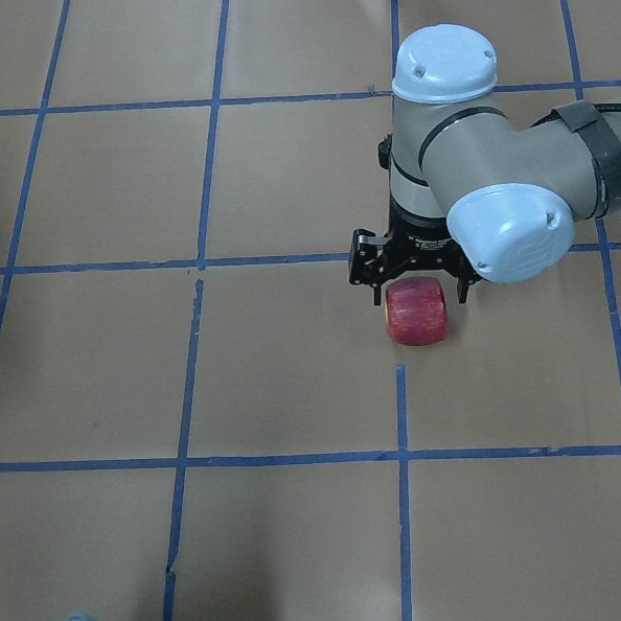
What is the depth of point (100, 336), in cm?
86.3
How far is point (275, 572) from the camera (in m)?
0.744
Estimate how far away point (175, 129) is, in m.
0.979
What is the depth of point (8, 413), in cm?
82.9
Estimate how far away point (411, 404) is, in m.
0.806
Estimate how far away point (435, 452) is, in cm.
78.5
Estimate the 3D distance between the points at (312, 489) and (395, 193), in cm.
34.0
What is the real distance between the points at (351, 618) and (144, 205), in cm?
55.1
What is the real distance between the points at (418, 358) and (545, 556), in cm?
24.4
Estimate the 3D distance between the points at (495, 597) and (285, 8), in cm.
81.2
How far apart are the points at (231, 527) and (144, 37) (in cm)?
68.8
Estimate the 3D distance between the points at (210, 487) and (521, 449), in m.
0.335
